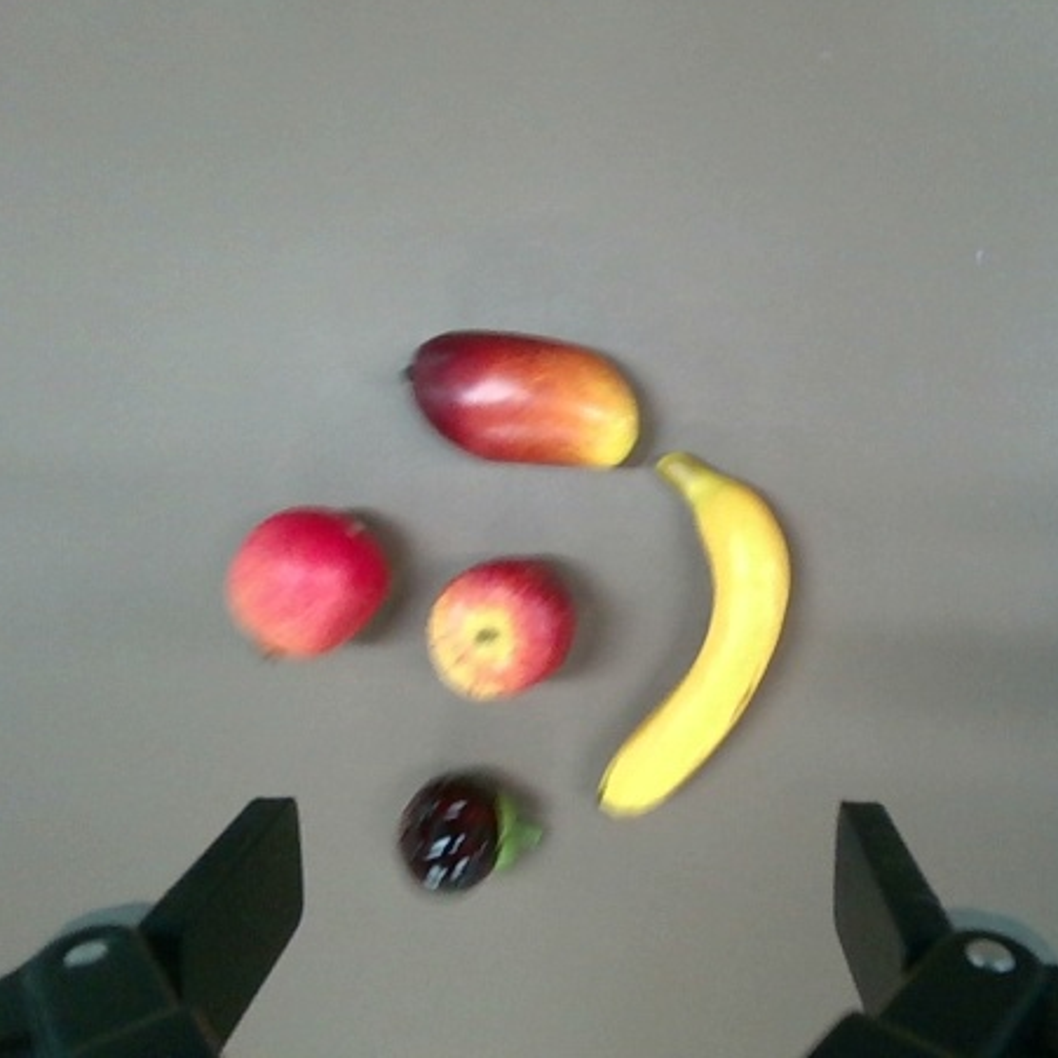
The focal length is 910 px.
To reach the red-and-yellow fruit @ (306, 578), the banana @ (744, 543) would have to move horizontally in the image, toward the left.
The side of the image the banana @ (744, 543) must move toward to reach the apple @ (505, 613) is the left.
